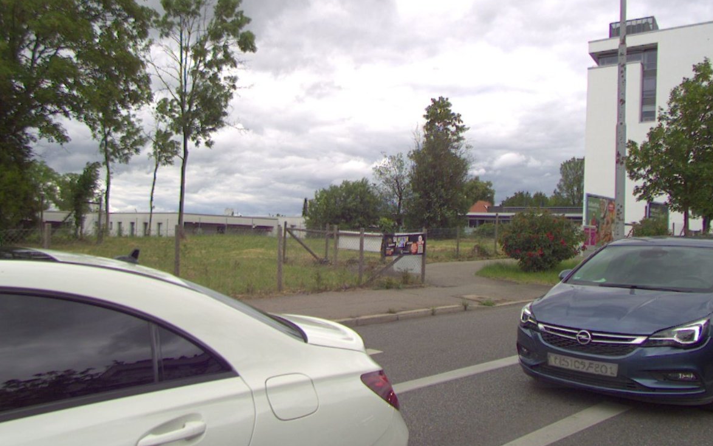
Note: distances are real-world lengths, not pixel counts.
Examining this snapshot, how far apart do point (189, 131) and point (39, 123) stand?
9.15 m

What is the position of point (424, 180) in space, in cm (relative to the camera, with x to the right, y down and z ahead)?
(658, -402, 5991)

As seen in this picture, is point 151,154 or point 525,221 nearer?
point 525,221

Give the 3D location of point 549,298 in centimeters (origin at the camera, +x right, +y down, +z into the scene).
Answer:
(185, 70, 601)

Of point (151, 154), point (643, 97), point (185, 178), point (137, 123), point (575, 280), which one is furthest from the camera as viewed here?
point (643, 97)

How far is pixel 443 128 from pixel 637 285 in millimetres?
61557

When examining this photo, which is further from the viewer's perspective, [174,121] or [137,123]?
[137,123]

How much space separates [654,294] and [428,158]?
2137 inches

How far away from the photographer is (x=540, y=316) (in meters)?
5.81

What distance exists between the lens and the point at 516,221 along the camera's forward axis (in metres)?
19.0

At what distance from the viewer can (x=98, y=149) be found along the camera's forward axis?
37.9 metres

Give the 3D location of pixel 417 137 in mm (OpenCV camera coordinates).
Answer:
(6046, -8319, 62059)

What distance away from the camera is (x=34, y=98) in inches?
947

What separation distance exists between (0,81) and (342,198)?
121 feet

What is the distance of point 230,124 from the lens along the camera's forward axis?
110ft

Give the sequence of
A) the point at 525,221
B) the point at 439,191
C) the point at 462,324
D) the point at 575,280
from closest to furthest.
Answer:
the point at 575,280, the point at 462,324, the point at 525,221, the point at 439,191

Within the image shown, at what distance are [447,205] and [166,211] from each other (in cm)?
2795

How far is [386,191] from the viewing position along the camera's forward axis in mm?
60685

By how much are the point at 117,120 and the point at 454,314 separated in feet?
100

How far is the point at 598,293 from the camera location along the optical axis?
226 inches

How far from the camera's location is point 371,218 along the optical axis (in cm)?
5694

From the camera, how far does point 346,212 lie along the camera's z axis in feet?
184

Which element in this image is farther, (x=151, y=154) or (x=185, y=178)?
(x=151, y=154)
